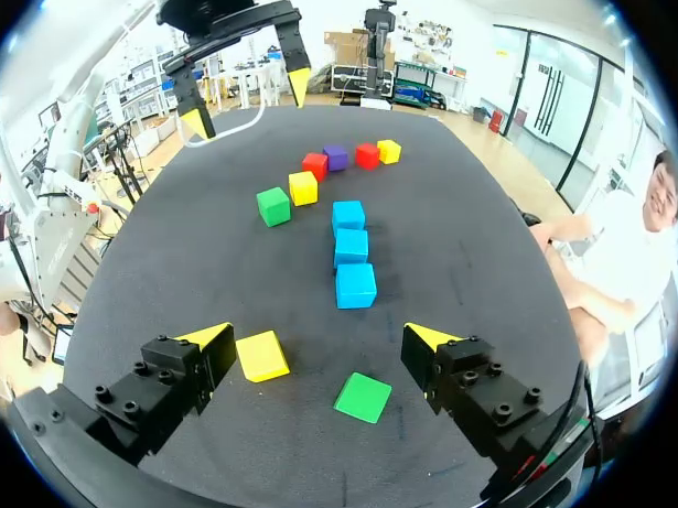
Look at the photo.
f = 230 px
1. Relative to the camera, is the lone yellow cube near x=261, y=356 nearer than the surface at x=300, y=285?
Yes.
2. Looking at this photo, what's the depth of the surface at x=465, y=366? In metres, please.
0.064 metres.
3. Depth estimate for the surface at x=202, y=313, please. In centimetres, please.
18.7 centimetres.
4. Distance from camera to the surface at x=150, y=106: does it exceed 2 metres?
Yes.
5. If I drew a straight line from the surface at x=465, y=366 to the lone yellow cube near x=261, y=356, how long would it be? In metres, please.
0.130 metres.
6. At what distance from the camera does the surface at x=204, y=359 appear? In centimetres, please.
6.8 centimetres.
